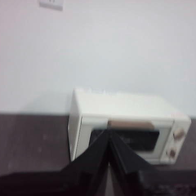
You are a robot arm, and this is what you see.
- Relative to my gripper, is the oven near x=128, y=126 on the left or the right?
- right
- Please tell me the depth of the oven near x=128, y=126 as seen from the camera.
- 20.7 inches
